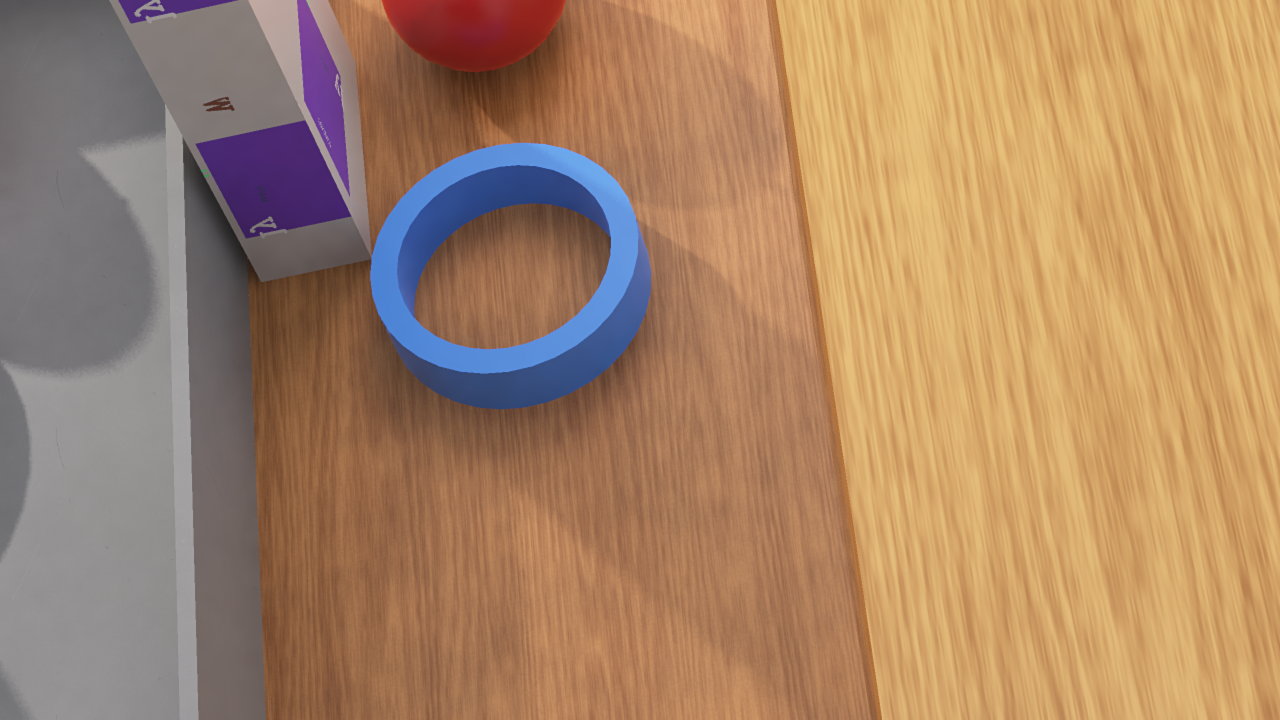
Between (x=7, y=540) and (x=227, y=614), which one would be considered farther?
(x=7, y=540)

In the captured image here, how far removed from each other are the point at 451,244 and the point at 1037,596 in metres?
0.677

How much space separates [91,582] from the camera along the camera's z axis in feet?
3.445

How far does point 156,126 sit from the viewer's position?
1.150 m

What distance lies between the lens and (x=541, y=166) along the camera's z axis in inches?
42.51

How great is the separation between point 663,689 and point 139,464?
0.693ft

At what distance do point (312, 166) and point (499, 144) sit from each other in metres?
0.091

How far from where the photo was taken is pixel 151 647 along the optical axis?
40.63 inches

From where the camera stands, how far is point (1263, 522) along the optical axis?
1.686 metres

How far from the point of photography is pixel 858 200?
72.78 inches

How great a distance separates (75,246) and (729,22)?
254mm

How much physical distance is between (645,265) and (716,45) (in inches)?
4.08

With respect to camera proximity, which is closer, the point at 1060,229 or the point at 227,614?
the point at 227,614

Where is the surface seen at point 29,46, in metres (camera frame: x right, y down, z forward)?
(-0.235, -0.121, 1.183)

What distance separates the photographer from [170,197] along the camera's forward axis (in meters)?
1.038

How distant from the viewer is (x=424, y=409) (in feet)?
3.493

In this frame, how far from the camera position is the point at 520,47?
1108 mm

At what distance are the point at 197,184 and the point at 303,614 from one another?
6.06 inches

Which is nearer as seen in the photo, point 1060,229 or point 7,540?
point 7,540

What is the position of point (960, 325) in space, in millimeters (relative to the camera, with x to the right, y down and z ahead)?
(187, -20, 1789)

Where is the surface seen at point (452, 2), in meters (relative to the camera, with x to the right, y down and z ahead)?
(-0.066, -0.127, 1.089)

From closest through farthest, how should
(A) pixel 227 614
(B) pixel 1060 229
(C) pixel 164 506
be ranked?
(A) pixel 227 614
(C) pixel 164 506
(B) pixel 1060 229

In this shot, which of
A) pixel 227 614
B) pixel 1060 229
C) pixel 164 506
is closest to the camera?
pixel 227 614
